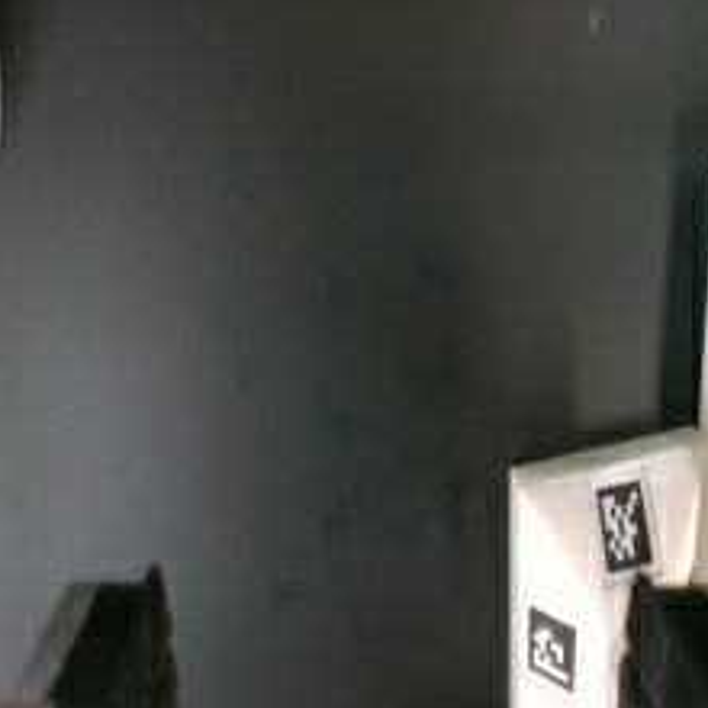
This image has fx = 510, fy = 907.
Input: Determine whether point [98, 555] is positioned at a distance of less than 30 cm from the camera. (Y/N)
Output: Y.
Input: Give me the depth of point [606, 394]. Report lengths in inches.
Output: It's 8.7 in away.
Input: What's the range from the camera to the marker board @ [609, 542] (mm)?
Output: The depth is 212 mm.
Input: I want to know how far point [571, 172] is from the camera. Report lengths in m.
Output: It's about 0.201 m away.
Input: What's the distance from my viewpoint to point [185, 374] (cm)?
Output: Looks like 20.5 cm.
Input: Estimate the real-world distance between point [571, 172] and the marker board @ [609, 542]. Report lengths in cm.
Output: They're about 8.8 cm apart.
